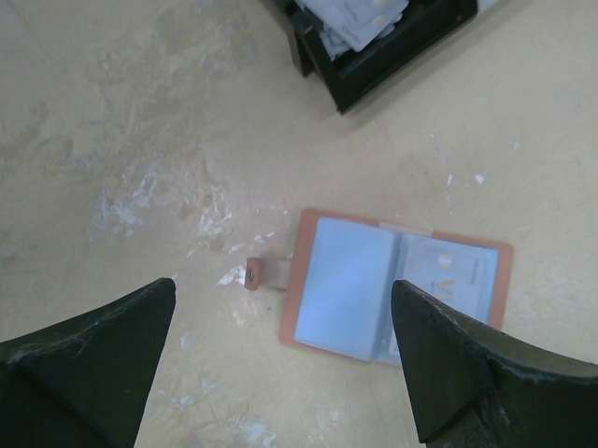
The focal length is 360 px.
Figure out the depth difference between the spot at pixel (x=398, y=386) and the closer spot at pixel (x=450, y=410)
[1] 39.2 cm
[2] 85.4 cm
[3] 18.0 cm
[3] 18.0 cm
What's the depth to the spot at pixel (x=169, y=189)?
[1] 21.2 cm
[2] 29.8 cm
[2] 29.8 cm
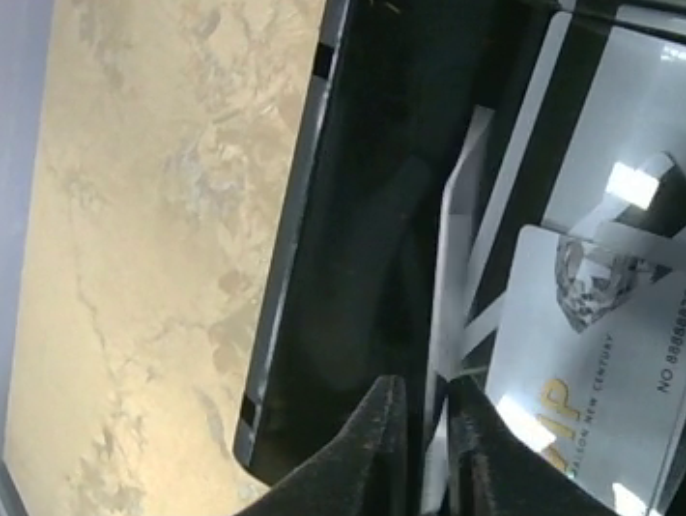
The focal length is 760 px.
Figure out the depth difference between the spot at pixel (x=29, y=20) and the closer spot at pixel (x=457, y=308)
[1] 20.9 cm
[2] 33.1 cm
[2] 33.1 cm
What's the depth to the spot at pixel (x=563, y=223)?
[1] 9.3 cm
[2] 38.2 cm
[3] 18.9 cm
[3] 18.9 cm
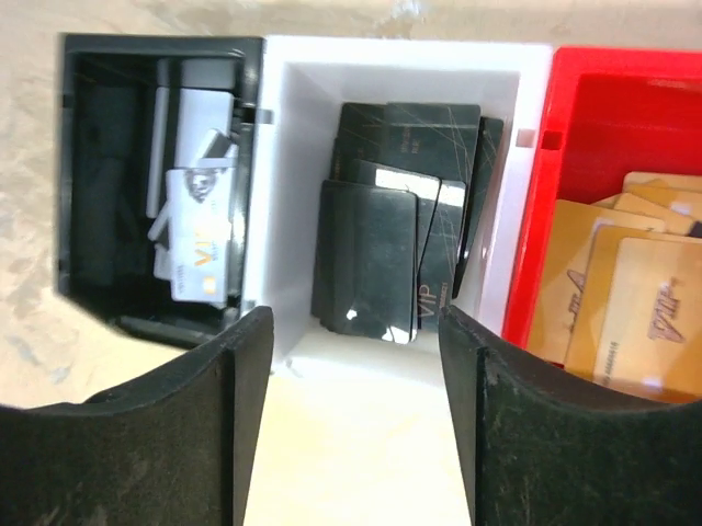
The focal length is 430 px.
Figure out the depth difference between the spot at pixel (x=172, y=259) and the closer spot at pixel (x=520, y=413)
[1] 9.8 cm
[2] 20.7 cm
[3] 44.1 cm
[2] 20.7 cm
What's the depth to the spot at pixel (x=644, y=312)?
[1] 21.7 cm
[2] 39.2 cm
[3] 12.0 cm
[1] 21.7 cm
